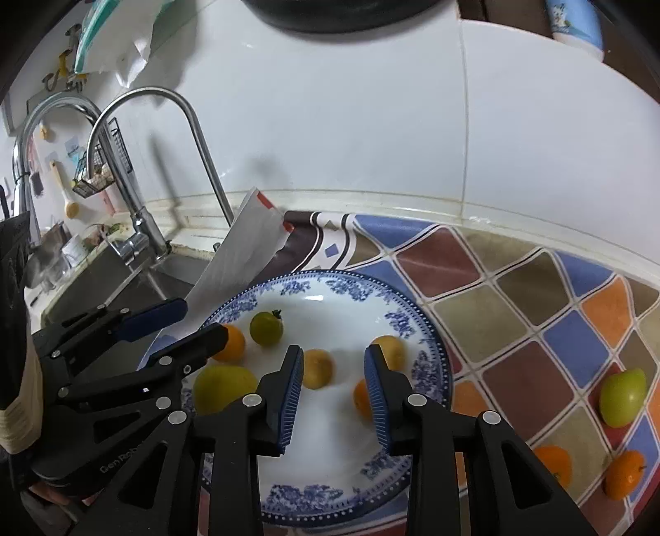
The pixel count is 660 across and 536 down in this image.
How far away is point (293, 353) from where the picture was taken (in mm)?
110

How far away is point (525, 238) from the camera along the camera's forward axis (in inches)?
7.65

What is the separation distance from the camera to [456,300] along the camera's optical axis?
213 mm

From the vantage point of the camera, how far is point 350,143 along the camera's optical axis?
23.3cm

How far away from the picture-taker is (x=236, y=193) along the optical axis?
13.80 inches

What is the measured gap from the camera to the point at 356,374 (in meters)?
0.176

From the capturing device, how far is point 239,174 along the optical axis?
0.323 m

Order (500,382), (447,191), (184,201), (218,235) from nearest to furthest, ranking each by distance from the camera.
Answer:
(500,382) < (447,191) < (218,235) < (184,201)

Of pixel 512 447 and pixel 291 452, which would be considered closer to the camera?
pixel 512 447

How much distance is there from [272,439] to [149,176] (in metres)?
0.596

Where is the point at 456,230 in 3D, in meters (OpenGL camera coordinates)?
(0.117, 0.050, -0.220)

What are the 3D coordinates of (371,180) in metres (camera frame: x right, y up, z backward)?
(0.040, 0.109, -0.254)

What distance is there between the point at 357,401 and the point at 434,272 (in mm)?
153

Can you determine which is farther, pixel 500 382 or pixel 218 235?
pixel 218 235

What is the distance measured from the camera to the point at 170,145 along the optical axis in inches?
13.11

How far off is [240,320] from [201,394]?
0.097m

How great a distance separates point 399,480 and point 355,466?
0.029 meters

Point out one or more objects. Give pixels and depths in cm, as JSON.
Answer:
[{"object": "blue-patterned plate", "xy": [429, 354], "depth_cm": 16.8}]
